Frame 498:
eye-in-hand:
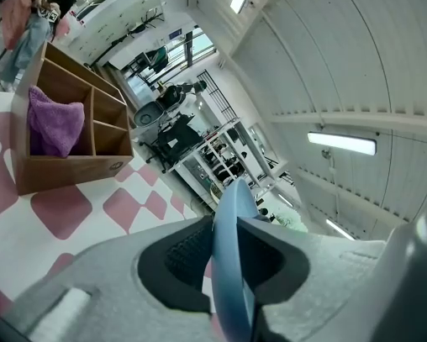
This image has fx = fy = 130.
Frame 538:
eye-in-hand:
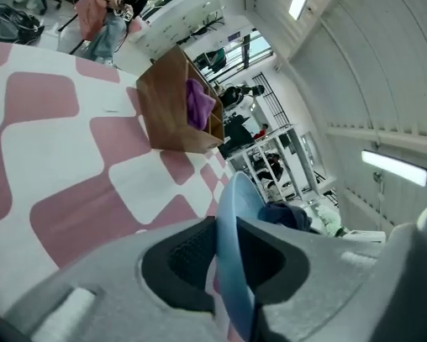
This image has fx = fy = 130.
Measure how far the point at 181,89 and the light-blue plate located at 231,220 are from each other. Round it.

0.2 m.

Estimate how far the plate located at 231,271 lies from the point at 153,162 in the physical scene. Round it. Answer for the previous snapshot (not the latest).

2.3 m.

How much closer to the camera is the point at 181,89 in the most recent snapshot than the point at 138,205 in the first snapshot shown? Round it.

0.1 m.

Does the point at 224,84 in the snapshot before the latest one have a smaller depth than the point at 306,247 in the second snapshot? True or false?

False.

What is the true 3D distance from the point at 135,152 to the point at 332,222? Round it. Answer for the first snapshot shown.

4.8 m.

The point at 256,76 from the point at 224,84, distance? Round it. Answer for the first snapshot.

3.3 m.

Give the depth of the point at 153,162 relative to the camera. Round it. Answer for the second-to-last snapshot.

2.1 m.

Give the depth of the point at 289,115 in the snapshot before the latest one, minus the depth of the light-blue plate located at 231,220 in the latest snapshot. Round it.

2.2 m.

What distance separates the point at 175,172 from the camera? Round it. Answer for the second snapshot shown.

0.2 m.

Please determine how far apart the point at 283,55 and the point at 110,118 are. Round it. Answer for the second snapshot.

3.6 m.

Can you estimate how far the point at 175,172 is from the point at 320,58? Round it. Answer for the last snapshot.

2.9 m.

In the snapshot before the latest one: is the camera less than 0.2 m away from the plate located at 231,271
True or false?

True.

